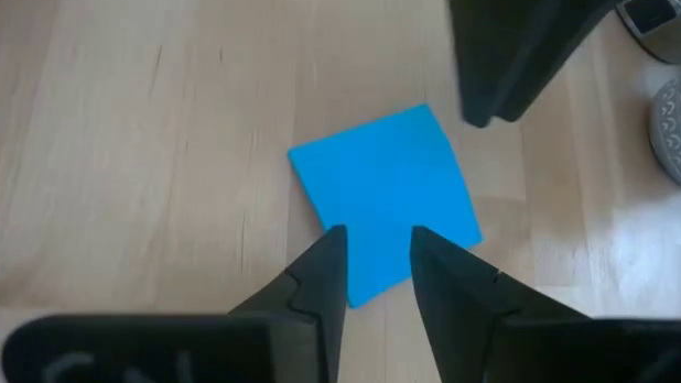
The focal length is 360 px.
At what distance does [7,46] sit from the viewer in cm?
12.4

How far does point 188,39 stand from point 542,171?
0.210m

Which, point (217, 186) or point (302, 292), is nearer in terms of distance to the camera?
point (302, 292)

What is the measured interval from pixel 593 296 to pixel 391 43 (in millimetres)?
194

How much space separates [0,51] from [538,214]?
26.0 centimetres

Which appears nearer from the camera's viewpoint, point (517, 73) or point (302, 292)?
point (302, 292)

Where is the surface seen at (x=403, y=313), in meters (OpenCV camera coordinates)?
(0.029, 0.056, 0.163)

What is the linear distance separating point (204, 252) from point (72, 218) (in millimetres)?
45

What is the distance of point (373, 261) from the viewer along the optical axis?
15.6 centimetres

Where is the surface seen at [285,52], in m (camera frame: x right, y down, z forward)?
(-0.026, -0.066, 0.167)

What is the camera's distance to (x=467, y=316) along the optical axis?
0.067 m

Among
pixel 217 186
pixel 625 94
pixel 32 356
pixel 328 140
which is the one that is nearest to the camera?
pixel 32 356

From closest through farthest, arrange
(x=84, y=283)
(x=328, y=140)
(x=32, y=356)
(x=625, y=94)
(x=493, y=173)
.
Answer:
(x=32, y=356) < (x=84, y=283) < (x=328, y=140) < (x=493, y=173) < (x=625, y=94)

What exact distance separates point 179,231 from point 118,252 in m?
0.021

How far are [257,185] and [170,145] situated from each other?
0.037 m

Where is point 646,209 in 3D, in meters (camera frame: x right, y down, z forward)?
(0.223, 0.013, 0.257)

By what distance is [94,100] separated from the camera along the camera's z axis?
13.1cm

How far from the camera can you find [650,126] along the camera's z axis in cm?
26.5

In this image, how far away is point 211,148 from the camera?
0.144 meters

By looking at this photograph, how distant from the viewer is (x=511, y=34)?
0.127m

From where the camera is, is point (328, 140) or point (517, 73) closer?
point (517, 73)

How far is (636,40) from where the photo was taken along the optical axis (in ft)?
0.972

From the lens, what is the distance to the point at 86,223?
122 mm
